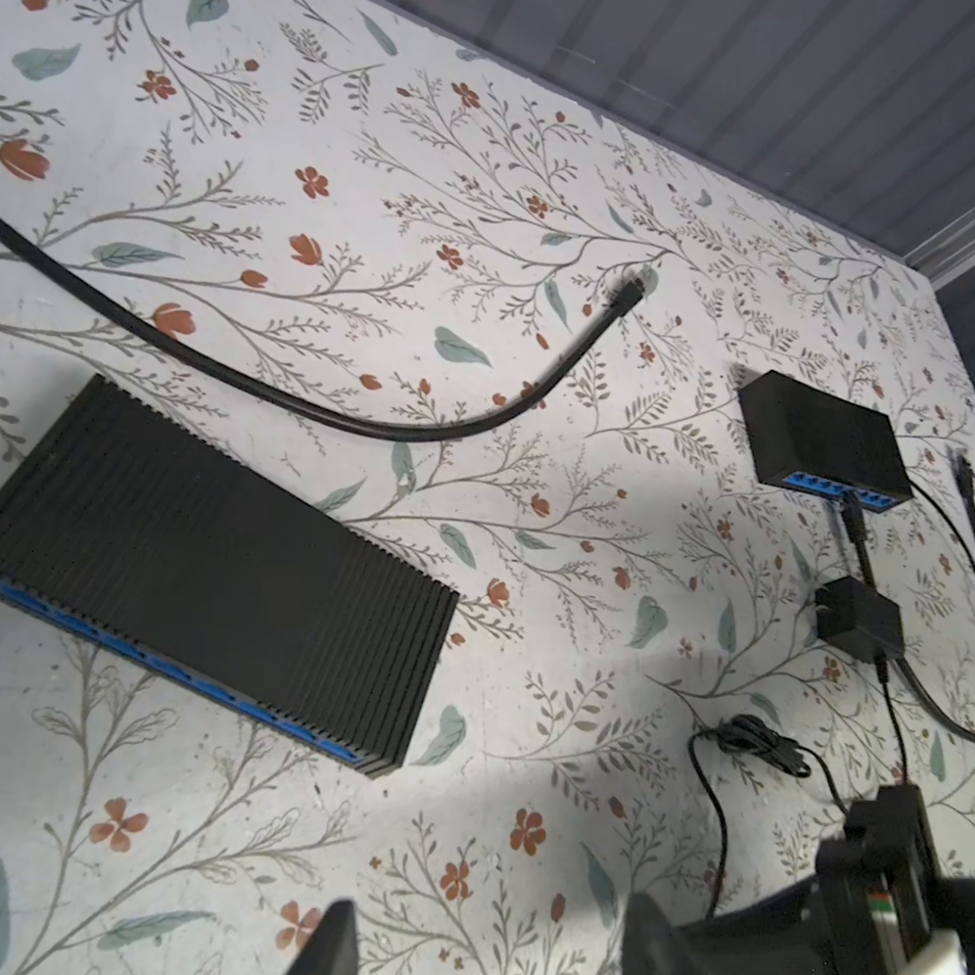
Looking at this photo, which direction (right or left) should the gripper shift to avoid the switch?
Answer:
Right.
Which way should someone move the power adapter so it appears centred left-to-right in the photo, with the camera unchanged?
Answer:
Left.
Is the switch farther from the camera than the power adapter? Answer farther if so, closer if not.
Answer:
Closer.
